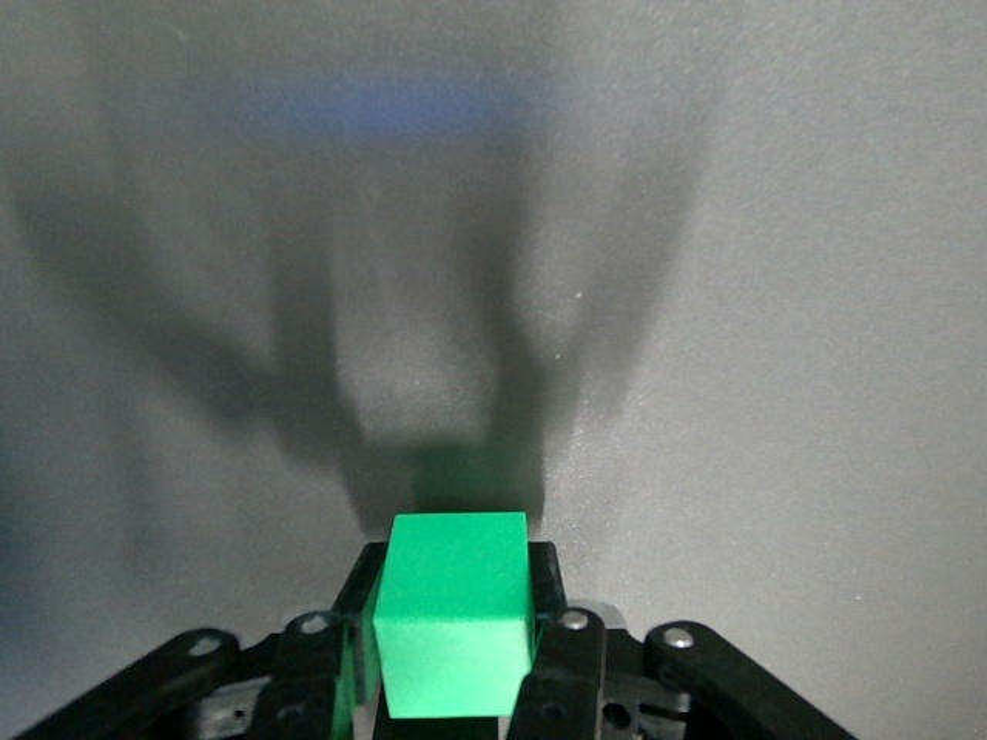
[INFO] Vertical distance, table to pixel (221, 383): 0 mm
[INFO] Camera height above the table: 124 mm
